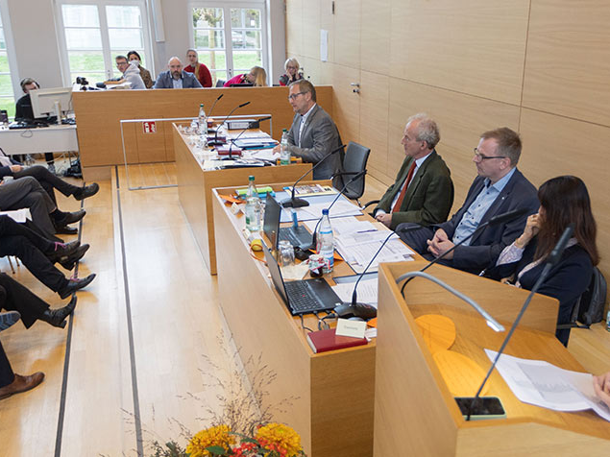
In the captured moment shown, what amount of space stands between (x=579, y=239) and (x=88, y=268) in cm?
378

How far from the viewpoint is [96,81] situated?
1009cm

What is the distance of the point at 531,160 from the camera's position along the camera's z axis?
4146 millimetres

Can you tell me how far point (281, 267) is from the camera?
9.13 ft

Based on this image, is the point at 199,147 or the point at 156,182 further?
the point at 156,182

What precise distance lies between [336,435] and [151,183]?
5.34 metres

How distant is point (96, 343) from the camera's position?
3.62 m

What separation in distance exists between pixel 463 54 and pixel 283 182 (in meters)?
2.02

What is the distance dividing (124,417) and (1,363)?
28.8 inches

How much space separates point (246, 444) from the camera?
1368mm

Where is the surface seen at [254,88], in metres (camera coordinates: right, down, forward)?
(-0.67, -1.86, 7.77)

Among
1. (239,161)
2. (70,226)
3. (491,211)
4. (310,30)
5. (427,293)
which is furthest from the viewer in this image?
(310,30)

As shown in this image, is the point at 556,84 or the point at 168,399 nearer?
the point at 168,399

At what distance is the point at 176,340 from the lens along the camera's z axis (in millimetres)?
3588

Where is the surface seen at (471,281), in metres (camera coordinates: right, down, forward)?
(0.50, 0.16, 1.71)

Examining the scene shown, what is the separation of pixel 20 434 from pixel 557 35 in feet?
12.8

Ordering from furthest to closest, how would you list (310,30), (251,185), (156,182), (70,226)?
(310,30) > (156,182) > (70,226) > (251,185)

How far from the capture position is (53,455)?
2.68 meters

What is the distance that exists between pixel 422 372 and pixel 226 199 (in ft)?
9.48

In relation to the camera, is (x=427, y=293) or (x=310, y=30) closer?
(x=427, y=293)

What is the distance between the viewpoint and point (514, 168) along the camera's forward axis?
3.06 meters

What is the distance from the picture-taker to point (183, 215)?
586 cm

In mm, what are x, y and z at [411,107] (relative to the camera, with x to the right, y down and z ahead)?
(1100, -1248, 5921)
